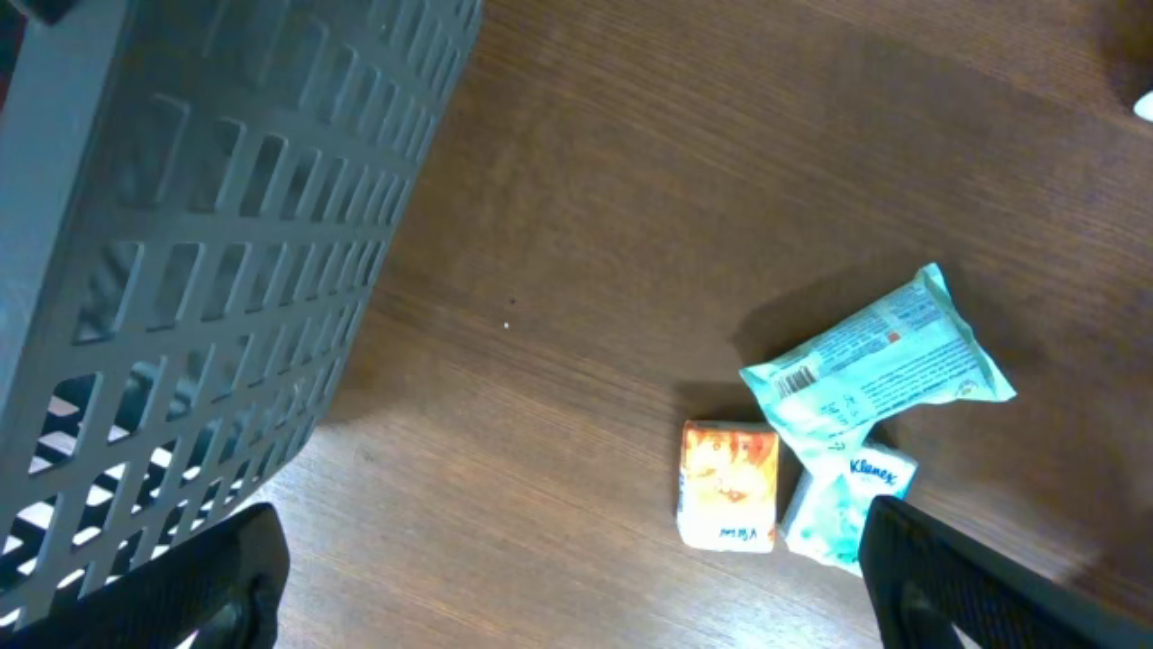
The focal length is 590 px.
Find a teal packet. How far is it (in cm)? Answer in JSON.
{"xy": [898, 359], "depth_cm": 32.0}
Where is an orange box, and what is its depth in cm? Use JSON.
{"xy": [726, 505], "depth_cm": 34.7}
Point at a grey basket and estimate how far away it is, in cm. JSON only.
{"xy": [218, 123], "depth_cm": 16.1}
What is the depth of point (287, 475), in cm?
40.1
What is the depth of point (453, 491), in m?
0.39
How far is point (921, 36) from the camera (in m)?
0.34
